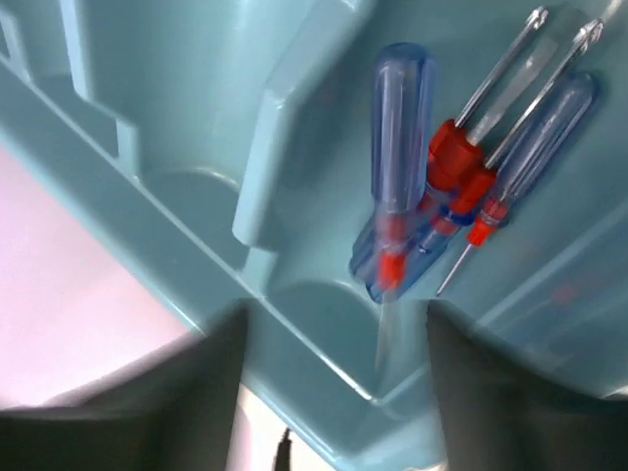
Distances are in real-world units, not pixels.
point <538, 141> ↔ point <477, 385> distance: 4.5 inches.
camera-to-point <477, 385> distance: 3.8 inches.
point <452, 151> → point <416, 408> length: 5.4 inches.
